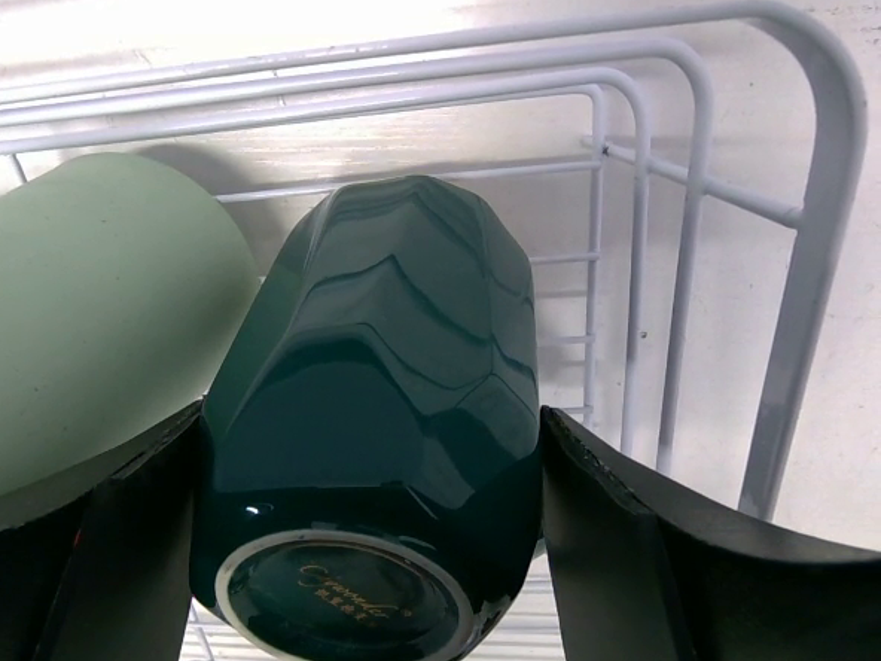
Operator: Wiping the photo from its left edge toward its right edge, which gets reached sooner, the mug at <375, 359> or the pale green tumbler at <63, 314>?
Robot: the pale green tumbler
Operator: Viewed in portrait after an anticlockwise quarter-turn, does the pale green tumbler at <63, 314> lie toward the bottom or top?
Robot: bottom
